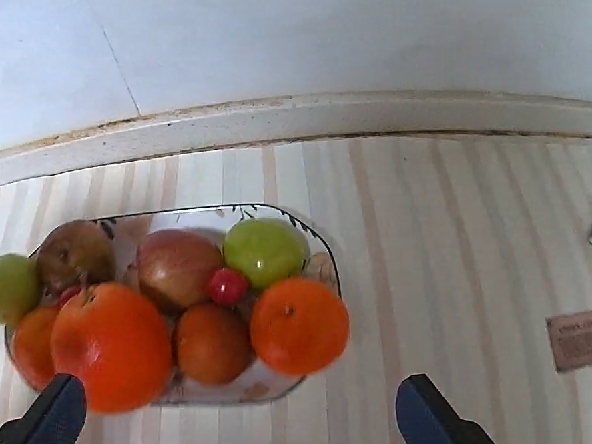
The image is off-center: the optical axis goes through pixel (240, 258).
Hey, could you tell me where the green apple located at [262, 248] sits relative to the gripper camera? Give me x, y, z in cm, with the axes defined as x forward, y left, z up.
(28.2, -1.6, 1.1)
